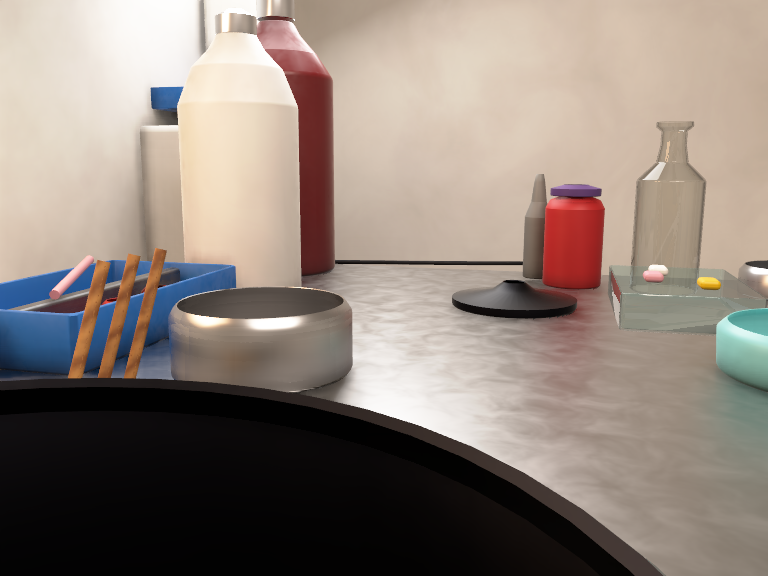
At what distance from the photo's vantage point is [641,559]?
0.156 metres

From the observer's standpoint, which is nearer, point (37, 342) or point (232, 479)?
point (232, 479)

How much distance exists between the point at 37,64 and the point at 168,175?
1.520 ft

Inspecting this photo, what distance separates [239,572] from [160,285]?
1.101 m

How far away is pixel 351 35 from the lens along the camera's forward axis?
2.775 meters

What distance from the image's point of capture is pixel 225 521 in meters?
0.288

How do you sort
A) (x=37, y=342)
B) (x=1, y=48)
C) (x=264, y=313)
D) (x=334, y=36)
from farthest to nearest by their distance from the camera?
(x=334, y=36) → (x=1, y=48) → (x=264, y=313) → (x=37, y=342)

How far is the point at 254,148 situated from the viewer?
1.447m

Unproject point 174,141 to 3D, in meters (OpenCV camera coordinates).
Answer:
(-0.582, -0.407, 1.926)

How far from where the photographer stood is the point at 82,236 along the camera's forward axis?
173.6 centimetres

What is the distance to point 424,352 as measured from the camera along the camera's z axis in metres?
1.103

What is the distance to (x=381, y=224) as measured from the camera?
2.876 m

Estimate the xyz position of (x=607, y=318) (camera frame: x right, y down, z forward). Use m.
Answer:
(0.435, 0.059, 1.350)

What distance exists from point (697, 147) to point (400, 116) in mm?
1120

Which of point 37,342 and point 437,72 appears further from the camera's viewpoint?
point 437,72

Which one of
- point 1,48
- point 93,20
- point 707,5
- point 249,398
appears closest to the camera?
point 249,398

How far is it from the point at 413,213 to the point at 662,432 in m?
2.119

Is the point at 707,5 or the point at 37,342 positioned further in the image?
the point at 707,5

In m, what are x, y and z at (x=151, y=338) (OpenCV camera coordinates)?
(-0.381, 0.083, 1.136)

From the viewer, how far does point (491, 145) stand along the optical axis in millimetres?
2710

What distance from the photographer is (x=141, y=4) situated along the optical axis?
192.8 cm

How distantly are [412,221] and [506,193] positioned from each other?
0.395 meters

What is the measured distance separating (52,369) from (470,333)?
0.670 meters
